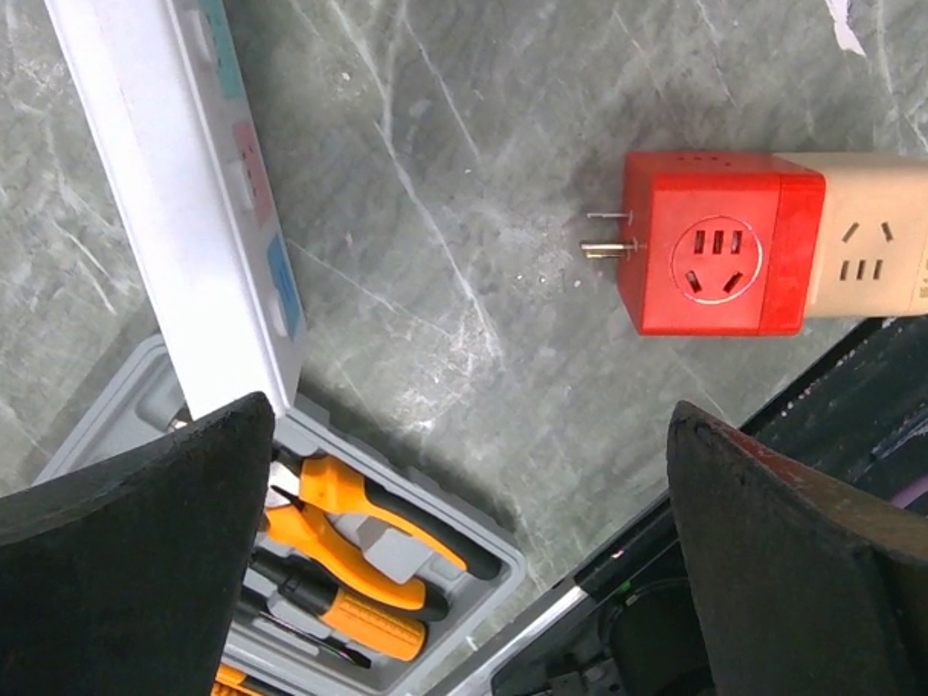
Query: In 'from the camera, the beige cube at pixel column 882, row 246 is on the ___ of the white power strip at pixel column 180, row 193', which option is incorrect, right or left?
Result: Left
Query: Knock the white power strip at pixel column 180, row 193 into the beige cube at pixel column 882, row 246: which way does the beige cube at pixel column 882, row 246 go on camera, left or right?
Result: Right
Query: On which side should I place a label so it sits over the red cube at pixel column 715, row 261, right or left?
Result: Right
Query: Swinging the camera left or right: which one points it more away from the red cube at pixel column 715, row 261?
Result: Left
